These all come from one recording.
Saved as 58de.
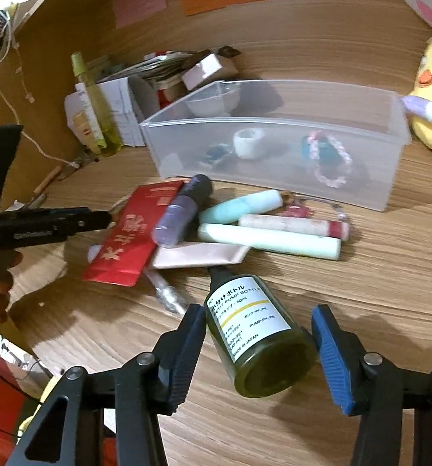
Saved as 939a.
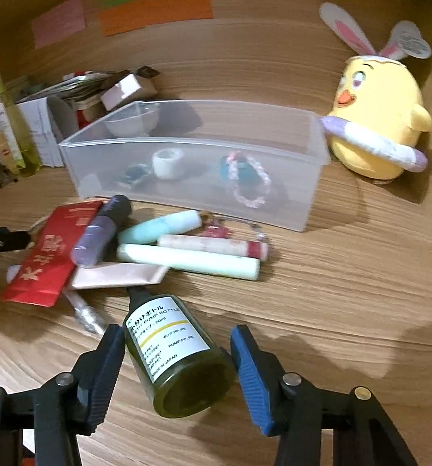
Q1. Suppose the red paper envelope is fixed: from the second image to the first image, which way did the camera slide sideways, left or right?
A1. Left.

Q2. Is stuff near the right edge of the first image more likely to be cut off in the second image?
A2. No.

